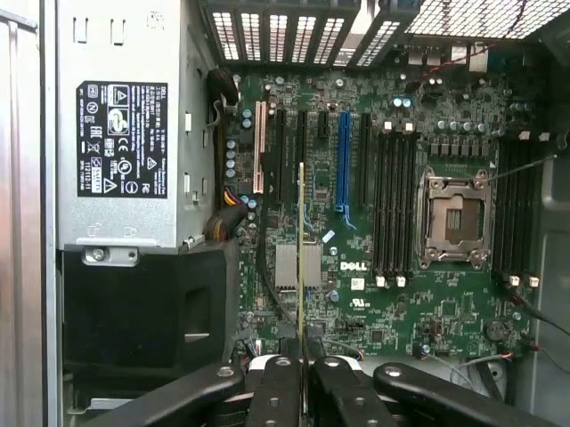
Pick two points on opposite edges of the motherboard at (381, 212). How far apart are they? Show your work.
True size ~ 29.1 cm
Opposite edges: (380, 354), (383, 67)
Size in pixels = sqrt((383 - 380)**2 + (354 - 67)**2) = 287 px
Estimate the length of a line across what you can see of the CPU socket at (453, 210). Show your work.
True size ~ 8.4 cm
Opposite edges: (452, 261), (455, 177)
Size in pixels = sqrt((455 - 452)**2 + (261 - 177)**2) = 84 px
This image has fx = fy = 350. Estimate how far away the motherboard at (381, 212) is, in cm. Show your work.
Distance from the camera = focal length * true size / size in pixels = 350 * 29.1 / 287 = 35.5 cm
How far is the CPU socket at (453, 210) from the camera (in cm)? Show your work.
Distance from the camera = focal length * true size / size in pixels = 350 * 8.4 / 84 = 35.0 cm
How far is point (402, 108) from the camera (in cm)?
34.7
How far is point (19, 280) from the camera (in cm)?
34.6
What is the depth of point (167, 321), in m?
0.200
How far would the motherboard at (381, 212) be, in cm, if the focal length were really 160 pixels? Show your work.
Distance from the camera = focal length * true size / size in pixels = 160 * 29.1 / 287 = 16.2 cm
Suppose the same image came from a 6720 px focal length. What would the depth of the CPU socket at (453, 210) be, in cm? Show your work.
Distance from the camera = focal length * true size / size in pixels = 6720 * 8.4 / 84 = 672.0 cm
